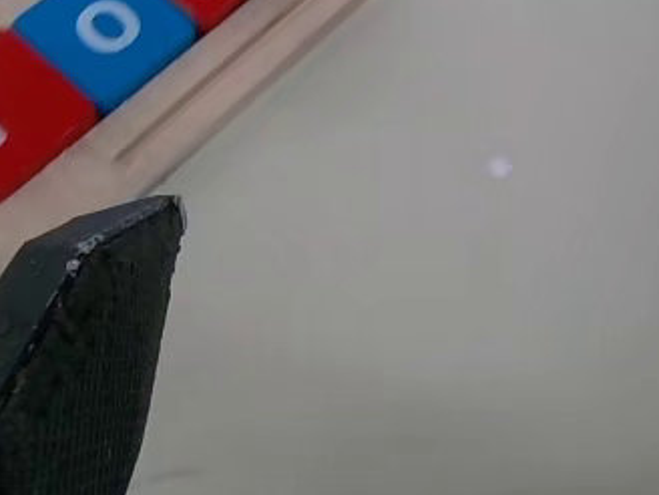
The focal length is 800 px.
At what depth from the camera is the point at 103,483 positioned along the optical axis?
0.258 feet

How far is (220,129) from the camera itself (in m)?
0.190

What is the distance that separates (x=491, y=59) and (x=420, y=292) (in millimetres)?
68

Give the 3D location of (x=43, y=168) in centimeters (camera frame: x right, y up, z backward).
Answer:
(-6.5, 1.8, -18.3)

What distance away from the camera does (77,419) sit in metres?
0.074

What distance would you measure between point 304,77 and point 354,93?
0.013 metres

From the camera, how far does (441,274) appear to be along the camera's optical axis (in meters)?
0.185

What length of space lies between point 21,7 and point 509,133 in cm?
12.6

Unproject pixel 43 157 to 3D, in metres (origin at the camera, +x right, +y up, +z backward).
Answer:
(-0.064, 0.020, -0.180)

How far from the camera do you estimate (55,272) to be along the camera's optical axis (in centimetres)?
7.5

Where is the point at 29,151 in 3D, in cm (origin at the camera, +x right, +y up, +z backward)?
(-6.6, 2.1, -17.9)

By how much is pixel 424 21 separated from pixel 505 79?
27mm

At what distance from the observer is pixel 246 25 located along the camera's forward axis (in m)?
0.197

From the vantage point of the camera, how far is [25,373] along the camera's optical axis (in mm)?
66

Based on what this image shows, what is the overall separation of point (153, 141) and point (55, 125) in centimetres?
2.2

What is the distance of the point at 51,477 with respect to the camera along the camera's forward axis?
7.0 centimetres

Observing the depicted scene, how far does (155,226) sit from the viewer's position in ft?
0.313
